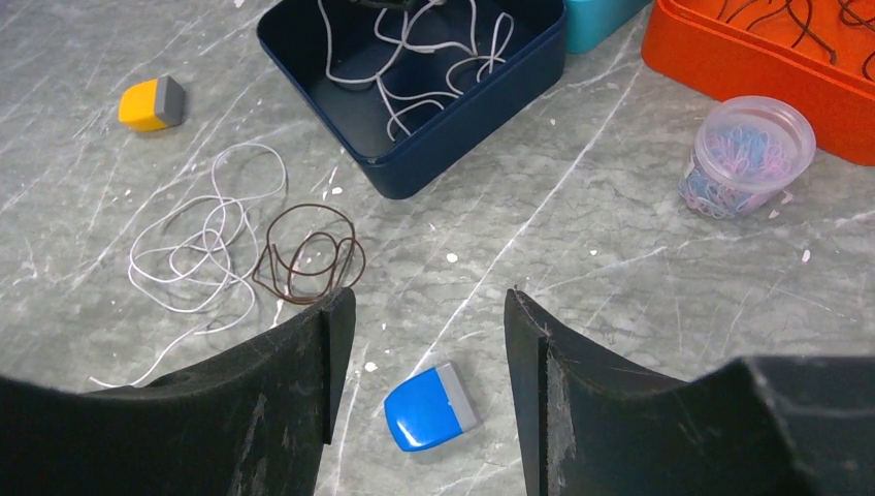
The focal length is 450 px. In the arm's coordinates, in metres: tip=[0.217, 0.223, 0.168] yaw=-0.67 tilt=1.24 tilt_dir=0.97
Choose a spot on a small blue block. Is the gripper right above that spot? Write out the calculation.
Small blue block: at (429, 410)
Where the gripper would land: (485, 358)
Offset right in the picture ≈ -0.032 m
Offset up in the picture ≈ -0.033 m
Picture right, in the arm's axes = (cos(yaw), sin(yaw)) = (cos(-0.67), sin(-0.67)) = (0.784, -0.621)
Picture up, in the arm's axes = (-sin(yaw), cos(yaw)) = (0.621, 0.784)
Move = offset right × picture right + offset up × picture up = -0.032 × (0.784, -0.621) + (-0.033) × (0.621, 0.784) = (-0.046, -0.006) m
Goal = tip + move = (0.217, 0.223) + (-0.046, -0.006) = (0.171, 0.217) m
Distance to move = √((-0.046)² + (-0.006)²) = 0.046 m
Lined up (within 0.02 m)? 0.046 ≥ 0.02, so no
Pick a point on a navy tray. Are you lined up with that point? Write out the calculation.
Navy tray: at (402, 164)
Where the gripper would land: (485, 358)
Offset right in the picture ≈ -0.048 m
Offset up in the picture ≈ 0.124 m
Picture right, in the arm's axes = (cos(yaw), sin(yaw)) = (cos(-0.67), sin(-0.67)) = (0.784, -0.621)
Picture up, in the arm's axes = (-sin(yaw), cos(yaw)) = (0.621, 0.784)
Move = offset right × picture right + offset up × picture up = -0.048 × (0.784, -0.621) + 0.124 × (0.621, 0.784) = (0.039, 0.127) m
Goal = tip + move = (0.217, 0.223) + (0.039, 0.127) = (0.256, 0.350) m
Distance to move = √(0.039² + 0.127²) = 0.133 m
Lined up (within 0.02 m)? 0.133 ≥ 0.02, so no
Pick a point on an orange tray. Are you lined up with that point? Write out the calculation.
Orange tray: at (731, 61)
Where the gripper would land: (485, 358)
Offset right in the picture ≈ 0.171 m
Offset up in the picture ≈ 0.183 m
Picture right, in the arm's axes = (cos(yaw), sin(yaw)) = (cos(-0.67), sin(-0.67)) = (0.784, -0.621)
Picture up, in the arm's axes = (-sin(yaw), cos(yaw)) = (0.621, 0.784)
Move = offset right × picture right + offset up × picture up = 0.171 × (0.784, -0.621) + 0.183 × (0.621, 0.784) = (0.248, 0.037) m
Goal = tip + move = (0.217, 0.223) + (0.248, 0.037) = (0.465, 0.260) m
Distance to move = √(0.248² + 0.037²) = 0.251 m
Lined up (within 0.02 m)? 0.251 ≥ 0.02, so no
